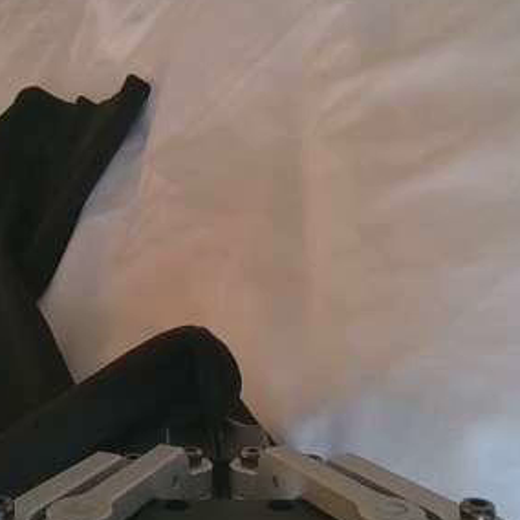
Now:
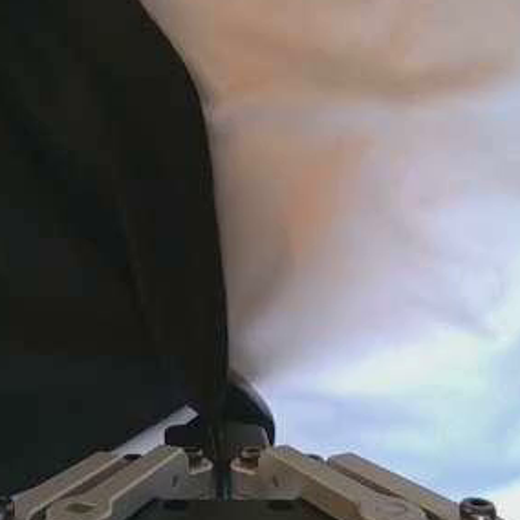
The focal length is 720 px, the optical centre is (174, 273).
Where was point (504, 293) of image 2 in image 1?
out of view
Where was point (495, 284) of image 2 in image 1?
out of view
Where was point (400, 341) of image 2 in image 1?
out of view
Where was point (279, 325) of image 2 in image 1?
out of view
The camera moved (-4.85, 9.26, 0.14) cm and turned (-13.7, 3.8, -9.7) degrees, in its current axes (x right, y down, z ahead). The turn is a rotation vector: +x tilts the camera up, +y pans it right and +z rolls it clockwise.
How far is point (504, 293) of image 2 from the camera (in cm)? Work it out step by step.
Match in image 1: out of view, so can't triangulate
Depth by eye ≈ 22.6 cm
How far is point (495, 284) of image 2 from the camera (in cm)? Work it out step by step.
Match in image 1: out of view, so can't triangulate
Depth by eye ≈ 22.7 cm
